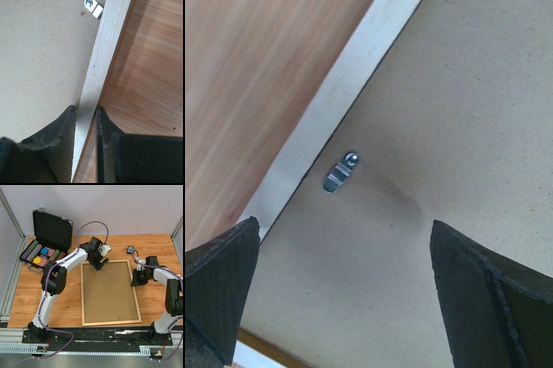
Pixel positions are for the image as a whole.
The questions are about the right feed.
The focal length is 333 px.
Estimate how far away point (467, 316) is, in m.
0.103
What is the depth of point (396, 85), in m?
0.151
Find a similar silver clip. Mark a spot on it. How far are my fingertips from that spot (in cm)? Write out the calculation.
Where the fingertips would meet: pixel (343, 226), depth ≈ 14.9 cm
Similar silver clip: pixel (341, 170), depth ≈ 16.2 cm
Ahead = object depth - fingertip depth = 16.2 - 14.9 = 1.3 cm
Right of the fingertips ≈ -0.1 cm
Down from the fingertips ≈ -2.6 cm
Total distance = √(ahead² + right² + down²) = √(1.3² + (-0.1)² + (-2.6)²) = 2.9 cm
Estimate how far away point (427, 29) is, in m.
0.142
